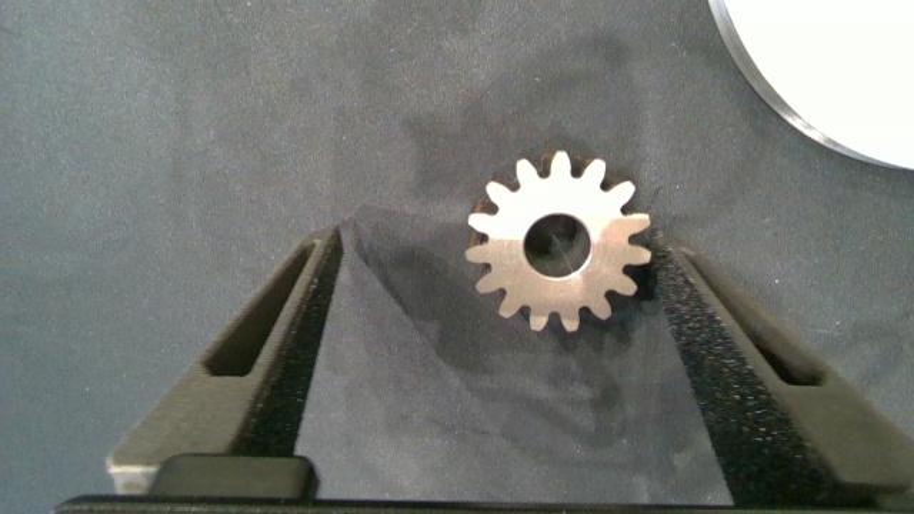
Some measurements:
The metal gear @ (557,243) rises 28 millimetres from the table.
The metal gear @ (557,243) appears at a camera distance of 127 millimetres.
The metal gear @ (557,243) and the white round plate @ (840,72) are 77 millimetres apart.
